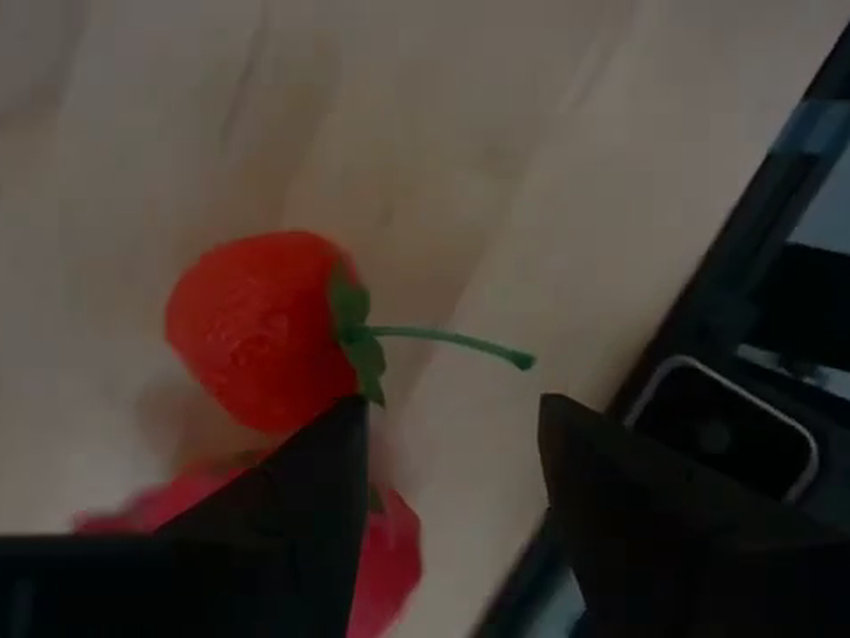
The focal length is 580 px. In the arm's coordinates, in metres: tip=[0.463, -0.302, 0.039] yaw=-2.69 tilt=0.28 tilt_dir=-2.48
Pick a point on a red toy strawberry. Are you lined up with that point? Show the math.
Red toy strawberry: pixel (270, 335)
Spot straight below the gripper: (403, 361)
Gap right in the picture ≈ -0.033 m
Gap up in the picture ≈ 0.017 m
Picture right, in the arm's axes = (cos(yaw), sin(yaw)) = (cos(-2.69), sin(-2.69)) = (-0.900, -0.436)
Picture up, in the arm's axes = (-sin(yaw), cos(yaw)) = (0.436, -0.900)
Move = gap right · picture right + gap up · picture up = -0.033 · (-0.900, -0.436) + 0.017 · (0.436, -0.900) = (0.037, -0.001) m
Target = tip + move = (0.463, -0.302) + (0.037, -0.001) = (0.500, -0.303) m
Length of the move = √(0.037² + (-0.001)²) = 0.037 m
Lined up (within 0.02 m)? 0.037 ≥ 0.02, so no
